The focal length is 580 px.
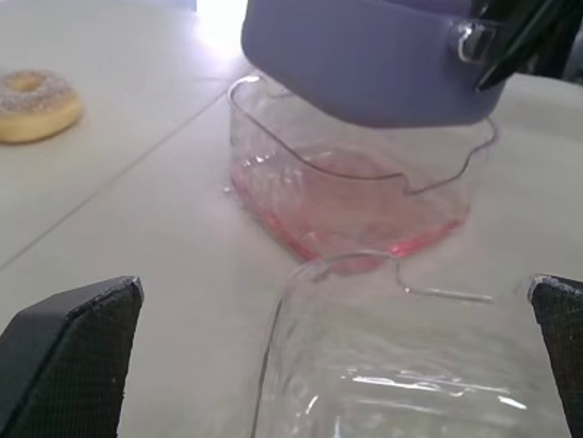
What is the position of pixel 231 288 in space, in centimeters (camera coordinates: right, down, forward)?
(-3.6, 4.1, 33.6)

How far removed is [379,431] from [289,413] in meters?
0.043

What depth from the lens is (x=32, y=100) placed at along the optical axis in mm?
461

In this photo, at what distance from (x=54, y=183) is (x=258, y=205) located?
155mm

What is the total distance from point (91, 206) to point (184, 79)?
0.231 metres

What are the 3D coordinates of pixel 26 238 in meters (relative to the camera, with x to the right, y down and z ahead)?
(-0.169, 0.013, 0.362)

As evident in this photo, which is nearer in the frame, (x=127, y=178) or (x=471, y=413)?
(x=471, y=413)

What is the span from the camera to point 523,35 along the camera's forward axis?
28.8cm

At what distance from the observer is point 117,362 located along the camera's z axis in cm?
8.4

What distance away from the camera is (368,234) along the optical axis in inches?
13.42

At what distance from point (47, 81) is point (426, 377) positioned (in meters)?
0.392

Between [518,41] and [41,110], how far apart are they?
357mm

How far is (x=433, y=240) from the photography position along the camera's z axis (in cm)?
38.1

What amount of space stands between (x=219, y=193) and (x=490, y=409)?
0.236 m

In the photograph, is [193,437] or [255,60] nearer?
[193,437]

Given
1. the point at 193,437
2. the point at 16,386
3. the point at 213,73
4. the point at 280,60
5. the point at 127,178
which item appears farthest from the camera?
the point at 213,73

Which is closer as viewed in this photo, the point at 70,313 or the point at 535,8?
the point at 70,313

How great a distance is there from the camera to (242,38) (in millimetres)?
349

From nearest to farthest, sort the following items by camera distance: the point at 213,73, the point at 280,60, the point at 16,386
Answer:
the point at 16,386
the point at 280,60
the point at 213,73

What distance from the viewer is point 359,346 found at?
304 millimetres

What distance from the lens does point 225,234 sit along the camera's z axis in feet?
1.249

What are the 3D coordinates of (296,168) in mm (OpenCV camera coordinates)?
(3, -29, 334)

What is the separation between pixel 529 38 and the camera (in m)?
0.288
